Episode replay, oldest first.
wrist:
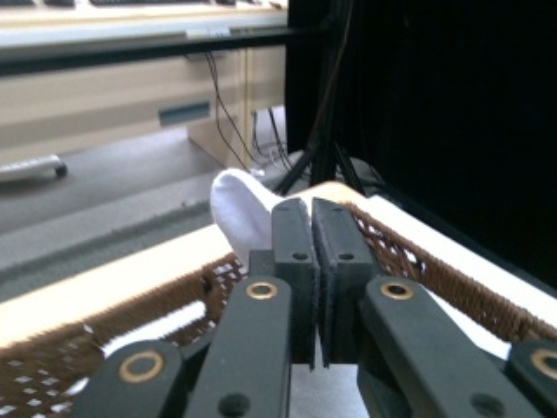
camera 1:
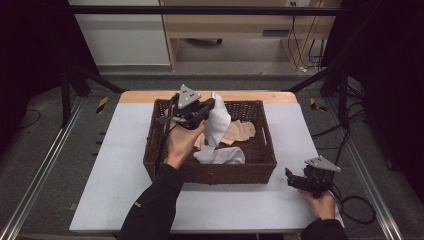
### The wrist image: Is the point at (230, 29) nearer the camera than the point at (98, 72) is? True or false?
false

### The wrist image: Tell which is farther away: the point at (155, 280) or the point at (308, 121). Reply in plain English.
I'd go with the point at (308, 121).

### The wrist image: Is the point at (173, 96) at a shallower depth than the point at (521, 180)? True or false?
false

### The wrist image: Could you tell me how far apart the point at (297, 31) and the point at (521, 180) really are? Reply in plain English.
roughly 0.85 metres

